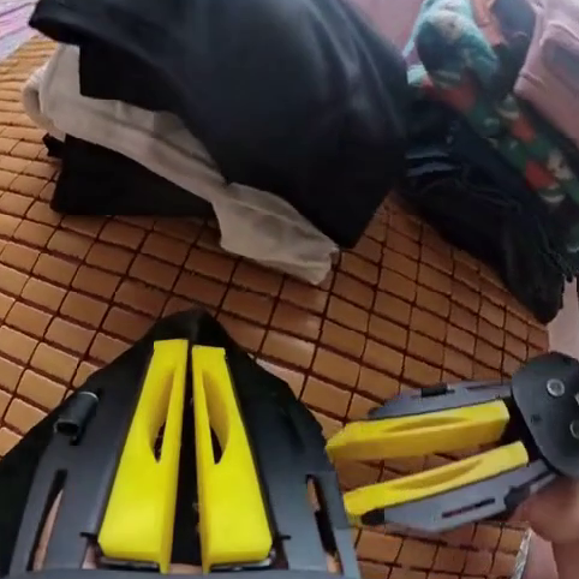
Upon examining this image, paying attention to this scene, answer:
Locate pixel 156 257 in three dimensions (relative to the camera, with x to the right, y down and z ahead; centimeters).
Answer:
(-10.4, -2.7, 25.7)

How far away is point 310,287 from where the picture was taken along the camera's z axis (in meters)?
0.280

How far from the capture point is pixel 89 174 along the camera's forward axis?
23.7 centimetres

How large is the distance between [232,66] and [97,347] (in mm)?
200

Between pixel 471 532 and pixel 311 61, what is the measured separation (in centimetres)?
36.2

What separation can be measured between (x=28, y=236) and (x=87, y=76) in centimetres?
16.3

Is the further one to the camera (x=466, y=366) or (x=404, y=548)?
(x=466, y=366)

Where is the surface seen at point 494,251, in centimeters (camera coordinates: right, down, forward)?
(22.2, -4.6, 34.1)

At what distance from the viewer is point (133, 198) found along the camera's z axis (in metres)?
0.254

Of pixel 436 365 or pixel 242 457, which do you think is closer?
pixel 242 457

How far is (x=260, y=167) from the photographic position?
18.8cm

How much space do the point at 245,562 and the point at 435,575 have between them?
269 millimetres

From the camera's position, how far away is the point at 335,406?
9.60 inches

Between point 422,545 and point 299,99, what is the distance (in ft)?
1.043

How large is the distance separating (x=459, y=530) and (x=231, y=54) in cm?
36.5

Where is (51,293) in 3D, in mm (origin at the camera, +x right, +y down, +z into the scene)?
(-183, -2, 219)

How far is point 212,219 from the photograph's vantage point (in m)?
0.284

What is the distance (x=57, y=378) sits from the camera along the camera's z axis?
19.5 cm

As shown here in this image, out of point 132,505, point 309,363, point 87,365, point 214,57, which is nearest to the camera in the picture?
point 132,505

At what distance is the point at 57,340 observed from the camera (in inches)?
8.11

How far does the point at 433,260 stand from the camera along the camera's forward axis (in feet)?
1.096

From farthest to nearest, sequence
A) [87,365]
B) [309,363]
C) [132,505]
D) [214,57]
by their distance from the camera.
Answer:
[309,363], [87,365], [214,57], [132,505]

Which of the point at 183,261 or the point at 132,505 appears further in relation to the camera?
the point at 183,261
